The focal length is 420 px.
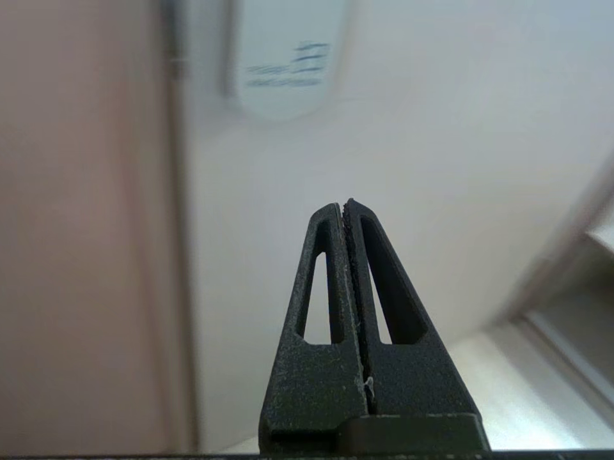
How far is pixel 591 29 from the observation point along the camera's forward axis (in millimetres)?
592

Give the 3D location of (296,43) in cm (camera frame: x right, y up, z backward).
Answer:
(-0.9, 15.0, -33.5)

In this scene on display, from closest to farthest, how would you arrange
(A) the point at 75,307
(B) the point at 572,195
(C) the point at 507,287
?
(A) the point at 75,307 < (B) the point at 572,195 < (C) the point at 507,287

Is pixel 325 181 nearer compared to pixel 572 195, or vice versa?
pixel 325 181

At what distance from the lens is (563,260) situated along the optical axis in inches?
44.23

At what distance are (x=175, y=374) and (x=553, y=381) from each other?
1.055 metres

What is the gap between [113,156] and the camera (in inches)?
17.26

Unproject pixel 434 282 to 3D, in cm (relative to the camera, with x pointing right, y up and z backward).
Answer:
(27.0, -11.2, -87.9)

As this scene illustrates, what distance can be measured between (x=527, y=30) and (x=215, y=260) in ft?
1.649

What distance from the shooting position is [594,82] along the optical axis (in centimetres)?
68.1

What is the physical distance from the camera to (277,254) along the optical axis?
59.2 cm

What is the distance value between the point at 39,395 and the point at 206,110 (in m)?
0.518

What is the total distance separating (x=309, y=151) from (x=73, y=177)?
260 millimetres

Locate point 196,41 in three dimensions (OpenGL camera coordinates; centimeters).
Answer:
(-9.7, 16.5, -36.2)

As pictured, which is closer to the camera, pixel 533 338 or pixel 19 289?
pixel 19 289

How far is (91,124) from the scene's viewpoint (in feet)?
1.342

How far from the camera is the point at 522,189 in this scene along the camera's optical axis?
79.5 cm

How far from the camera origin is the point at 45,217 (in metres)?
0.448

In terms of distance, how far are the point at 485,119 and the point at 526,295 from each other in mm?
783

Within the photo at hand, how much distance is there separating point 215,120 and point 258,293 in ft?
0.962

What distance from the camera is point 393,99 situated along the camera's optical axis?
1.665ft

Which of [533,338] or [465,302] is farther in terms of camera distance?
[533,338]

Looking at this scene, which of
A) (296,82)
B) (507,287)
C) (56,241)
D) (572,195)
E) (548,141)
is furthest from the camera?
(507,287)
